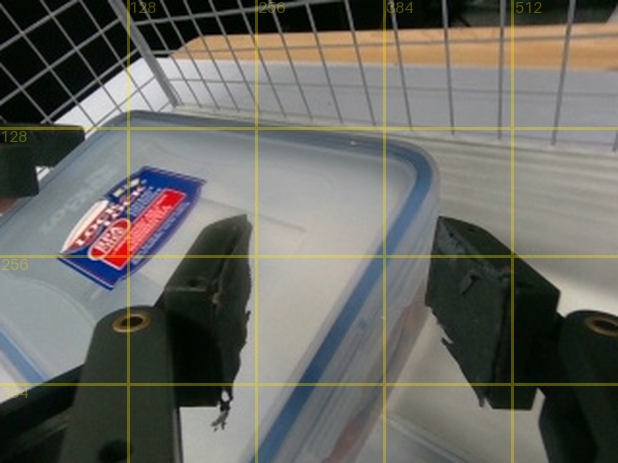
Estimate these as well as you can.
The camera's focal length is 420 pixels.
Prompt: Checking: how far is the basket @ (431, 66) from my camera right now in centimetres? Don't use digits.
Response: Thirty-one centimetres.

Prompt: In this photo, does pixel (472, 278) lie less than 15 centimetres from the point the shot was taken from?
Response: Yes.

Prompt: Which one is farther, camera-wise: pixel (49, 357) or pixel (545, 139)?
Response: Pixel (545, 139).

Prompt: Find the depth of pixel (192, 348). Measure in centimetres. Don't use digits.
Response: Seven centimetres.

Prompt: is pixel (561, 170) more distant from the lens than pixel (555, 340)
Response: Yes.

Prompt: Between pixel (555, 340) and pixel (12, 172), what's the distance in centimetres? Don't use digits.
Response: Twenty-one centimetres.

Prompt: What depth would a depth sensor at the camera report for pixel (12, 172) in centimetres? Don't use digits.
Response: Eighteen centimetres.

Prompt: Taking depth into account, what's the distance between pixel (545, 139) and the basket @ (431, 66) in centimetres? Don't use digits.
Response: Twelve centimetres.

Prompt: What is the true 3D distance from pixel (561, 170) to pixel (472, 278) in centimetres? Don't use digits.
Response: Fifteen centimetres.

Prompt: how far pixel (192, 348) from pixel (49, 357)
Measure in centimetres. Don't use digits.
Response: Eleven centimetres.

